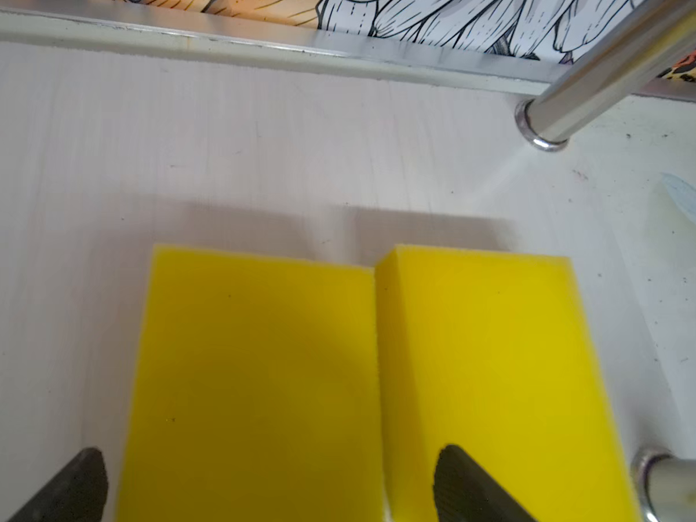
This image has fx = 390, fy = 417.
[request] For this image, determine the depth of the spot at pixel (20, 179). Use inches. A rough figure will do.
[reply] 5 inches.
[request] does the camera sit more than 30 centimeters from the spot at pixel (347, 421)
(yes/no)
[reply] No.
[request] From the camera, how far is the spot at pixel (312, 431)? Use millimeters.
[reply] 109 millimeters.
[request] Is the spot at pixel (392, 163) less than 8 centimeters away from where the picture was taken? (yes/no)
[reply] No.
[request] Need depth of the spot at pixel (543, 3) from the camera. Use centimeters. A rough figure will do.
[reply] 34 centimeters.
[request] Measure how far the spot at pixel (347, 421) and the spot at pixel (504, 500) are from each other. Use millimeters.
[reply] 42 millimeters.
